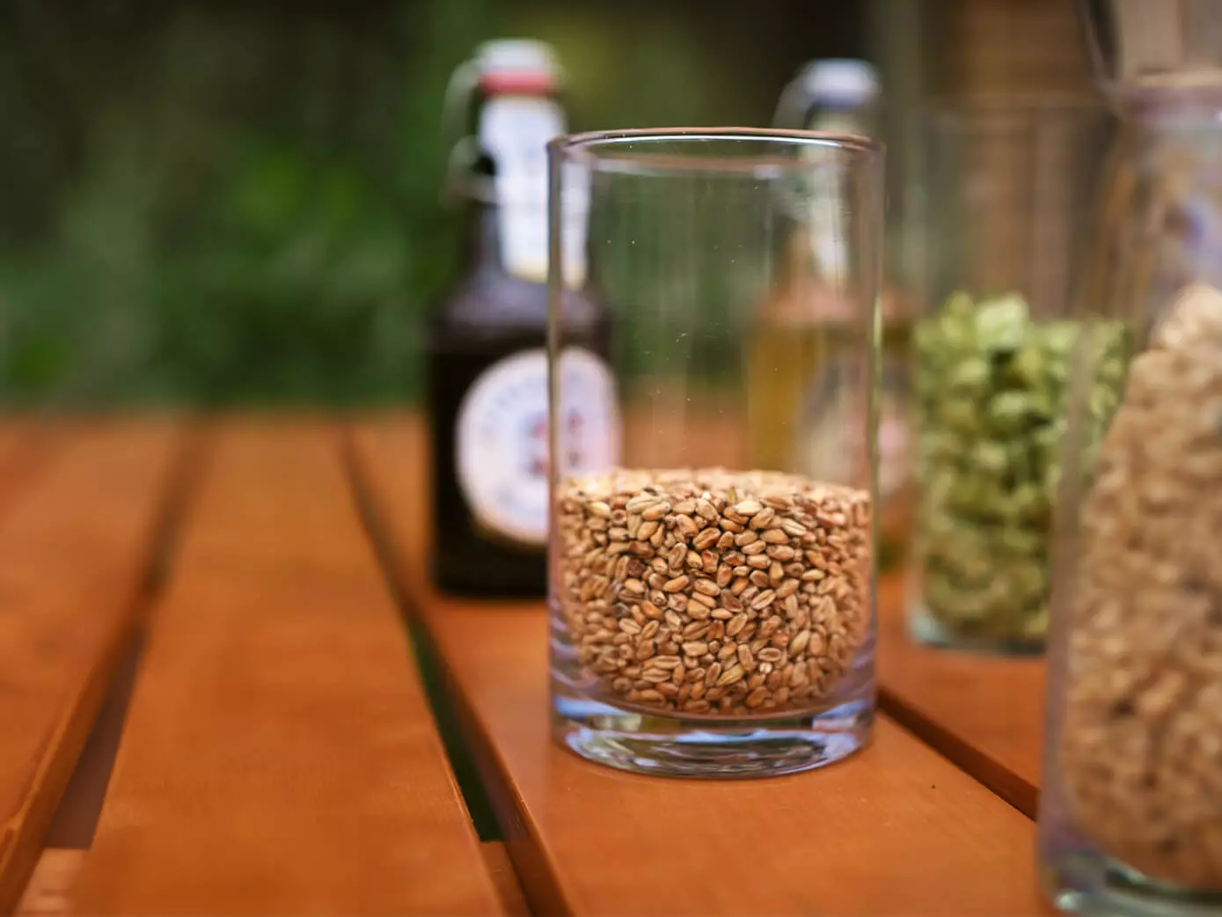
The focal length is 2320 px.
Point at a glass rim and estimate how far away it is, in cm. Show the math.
Location: (706, 134)
Endpoints: (545, 148), (882, 148)
Apparent size = 882 - 545 = 337 px
True size: about 8.5 cm
Distance from the camera = focal length * true size / apparent size = 2320 * 8.5 / 337 = 58.5 cm
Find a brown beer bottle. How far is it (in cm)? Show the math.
Location: (504, 338)
Endpoints: (496, 595), (517, 40)
Apparent size = sqrt((517 - 496)^2 + (595 - 40)^2) = 555 px
True size: about 18.1 cm
Distance from the camera = focal length * true size / apparent size = 2320 * 18.1 / 555 = 75.7 cm
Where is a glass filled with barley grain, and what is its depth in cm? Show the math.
Location: (686, 493)
Endpoints: (708, 773), (725, 128)
Apparent size = sqrt((725 - 708)^2 + (773 - 128)^2) = 645 px
True size: about 16.4 cm
Distance from the camera = focal length * true size / apparent size = 2320 * 16.4 / 645 = 59.0 cm
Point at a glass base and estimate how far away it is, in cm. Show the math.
Location: (711, 739)
Endpoints: (557, 737), (866, 742)
Apparent size = sqrt((866 - 557)^2 + (742 - 737)^2) = 309 px
True size: about 7.5 cm
Distance from the camera = focal length * true size / apparent size = 2320 * 7.5 / 309 = 56.3 cm
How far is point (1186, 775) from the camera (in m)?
0.462
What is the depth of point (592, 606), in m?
0.568
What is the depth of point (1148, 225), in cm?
47.7
